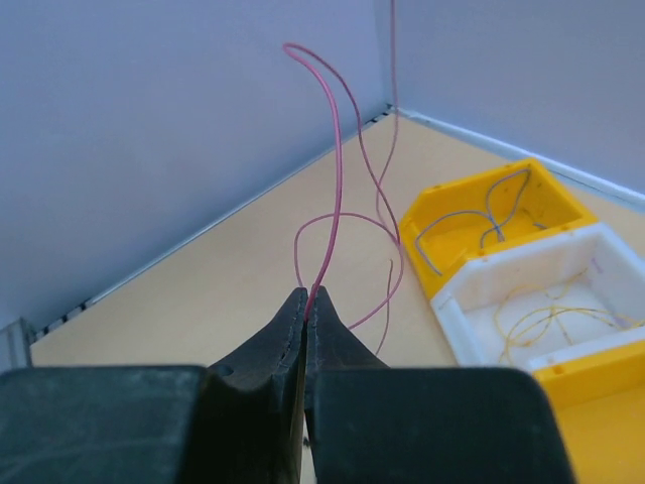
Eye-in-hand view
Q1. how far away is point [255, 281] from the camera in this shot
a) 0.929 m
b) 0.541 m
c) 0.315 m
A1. b) 0.541 m

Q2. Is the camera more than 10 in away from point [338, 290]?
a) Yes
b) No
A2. a) Yes

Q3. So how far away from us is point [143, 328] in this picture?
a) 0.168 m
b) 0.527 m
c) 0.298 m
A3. b) 0.527 m

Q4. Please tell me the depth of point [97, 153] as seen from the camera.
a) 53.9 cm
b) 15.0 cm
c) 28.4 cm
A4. a) 53.9 cm

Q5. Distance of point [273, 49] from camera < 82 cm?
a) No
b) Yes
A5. b) Yes

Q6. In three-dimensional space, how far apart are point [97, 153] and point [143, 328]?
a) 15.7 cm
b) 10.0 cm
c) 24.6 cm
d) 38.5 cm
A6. c) 24.6 cm

